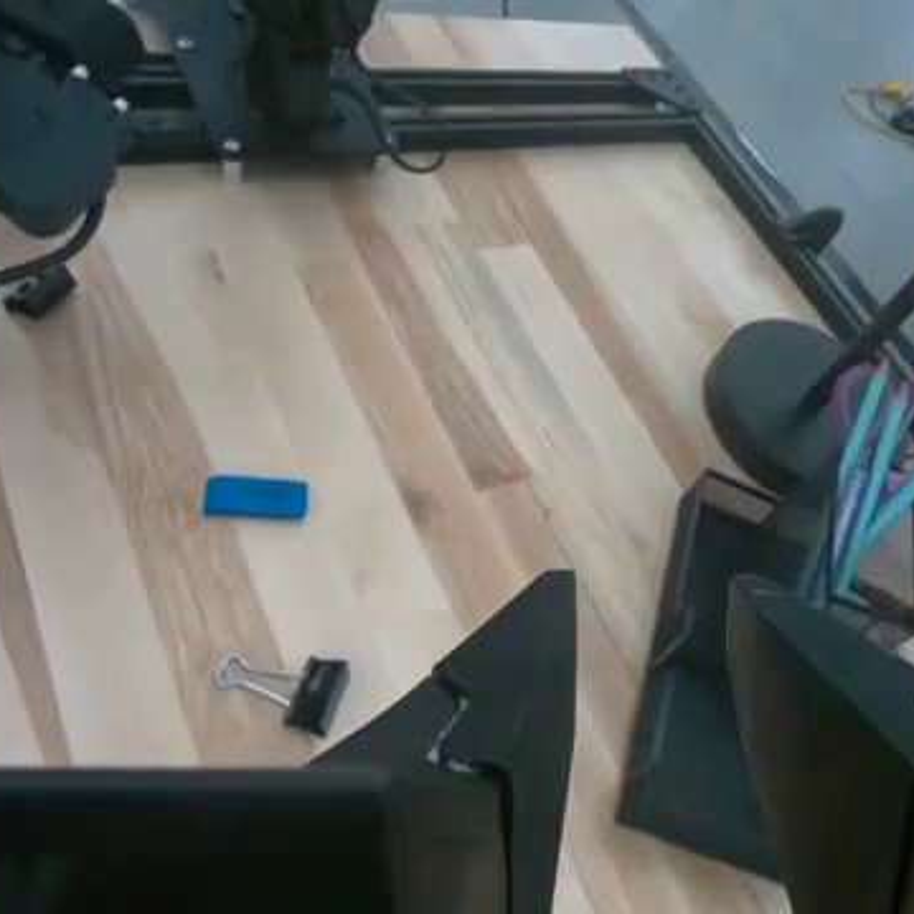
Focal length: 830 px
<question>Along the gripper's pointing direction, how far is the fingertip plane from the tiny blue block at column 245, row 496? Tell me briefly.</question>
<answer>Around 11.5 in to go.</answer>
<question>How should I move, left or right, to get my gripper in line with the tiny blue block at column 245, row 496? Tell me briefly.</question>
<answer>Hmm, left.</answer>
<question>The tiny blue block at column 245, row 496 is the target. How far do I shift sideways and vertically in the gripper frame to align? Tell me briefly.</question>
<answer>It's 7.1 in left and 4.2 in down.</answer>
